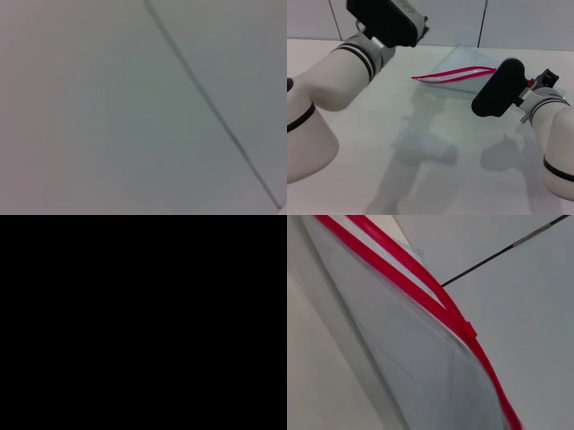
Between point (534, 337) and point (553, 237), the object deeper in the scene is point (534, 337).
The camera is separated from point (289, 378) by 19.3 cm.
Point (540, 423) appears at a camera distance of 43.1 cm.
The z-distance from the camera to point (418, 235) is 38.7 cm.
The camera depth at point (315, 271) is 24.3 cm.
In camera coordinates, point (512, 368) has a depth of 41.5 cm.
Point (418, 235) lies at a distance from point (512, 368) of about 23.5 cm.
